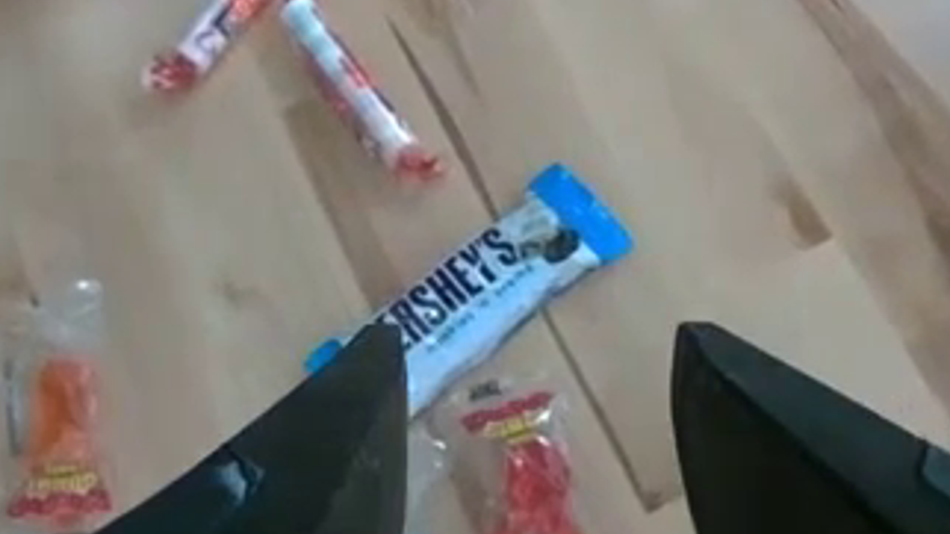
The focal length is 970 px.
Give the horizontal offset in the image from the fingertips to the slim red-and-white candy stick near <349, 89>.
Probably 4.8 cm left.
